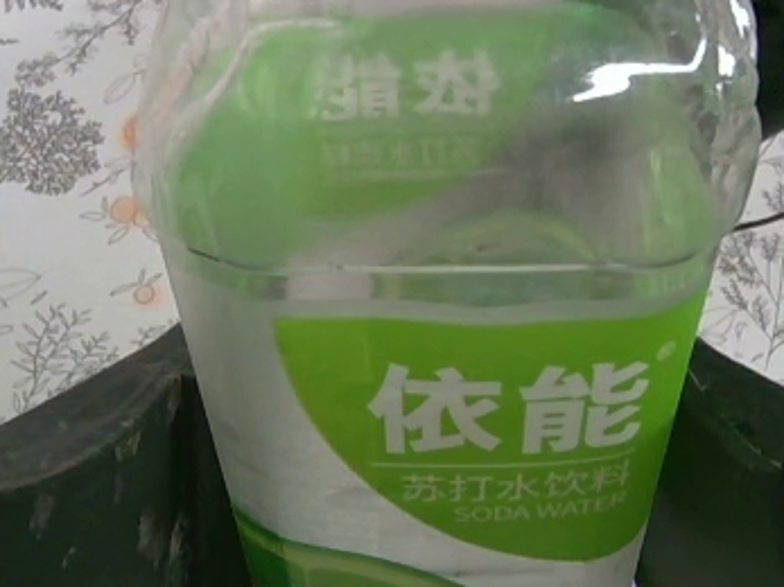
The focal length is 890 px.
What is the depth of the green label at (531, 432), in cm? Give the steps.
Real size: about 3.7 cm
Edges: (330, 444), (670, 425)
Size in pixels = sqrt((670 - 330)^2 + (444 - 425)^2) = 341 px
Distance from the camera = focal length * real size / size in pixels = 890 * 3.7 / 341 = 9.7 cm
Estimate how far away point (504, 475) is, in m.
0.093
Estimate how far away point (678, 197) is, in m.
0.080
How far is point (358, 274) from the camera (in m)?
0.081
